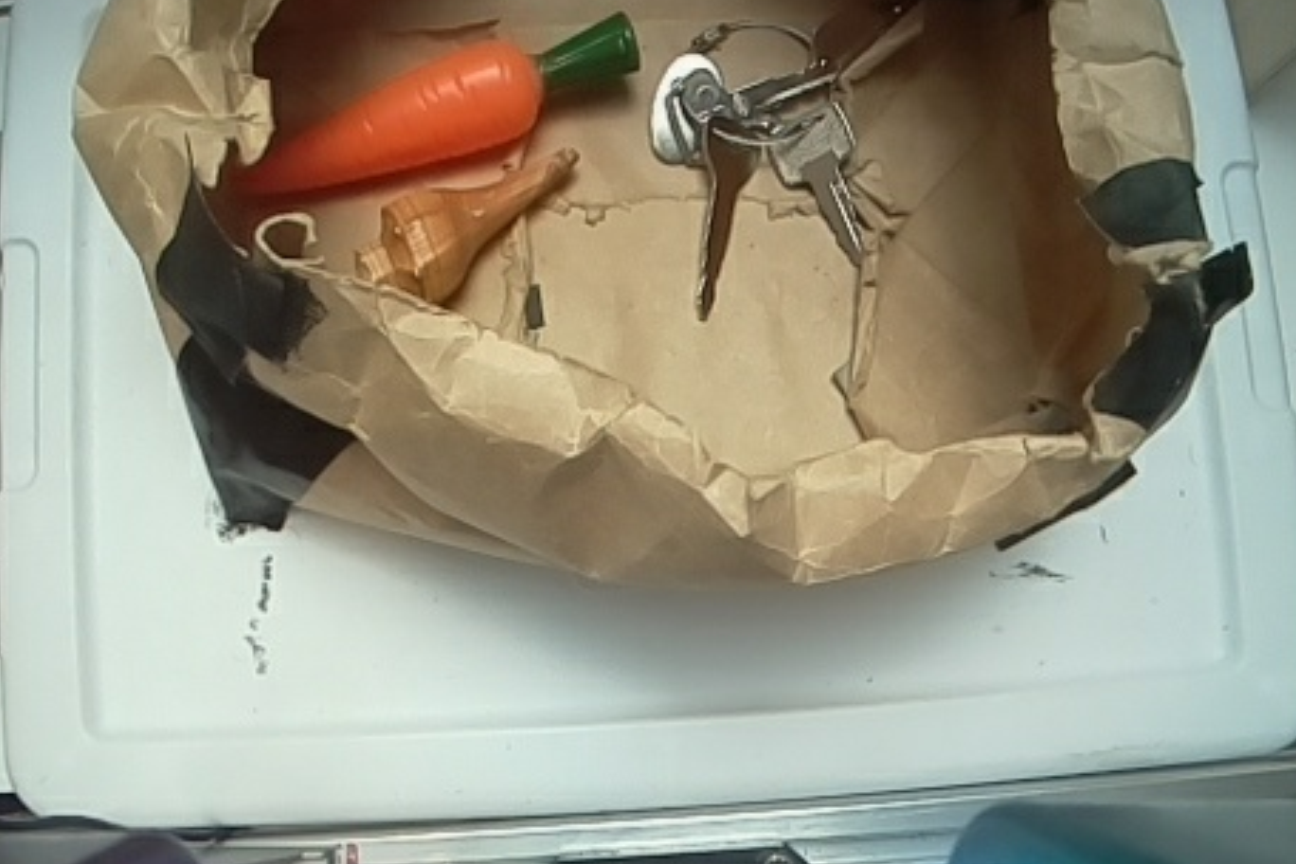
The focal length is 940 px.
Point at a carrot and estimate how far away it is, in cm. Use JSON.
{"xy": [416, 120], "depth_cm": 28.2}
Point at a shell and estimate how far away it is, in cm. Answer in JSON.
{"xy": [456, 228], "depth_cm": 27.0}
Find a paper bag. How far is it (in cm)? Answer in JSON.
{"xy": [626, 476], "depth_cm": 18.1}
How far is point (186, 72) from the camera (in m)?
0.200
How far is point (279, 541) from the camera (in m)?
0.281
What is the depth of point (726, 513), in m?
0.182
